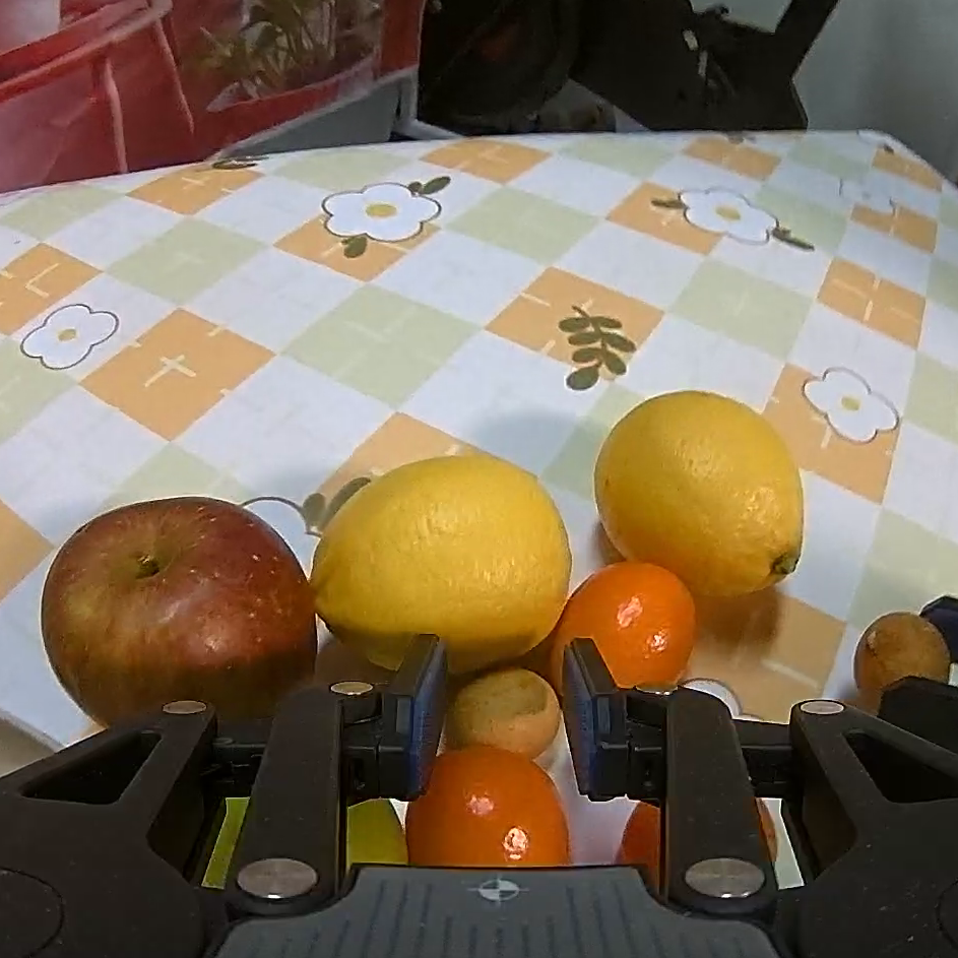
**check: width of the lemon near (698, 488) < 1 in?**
no

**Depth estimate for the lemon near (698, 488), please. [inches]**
7.5 in

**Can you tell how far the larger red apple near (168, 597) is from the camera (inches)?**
5.8 in

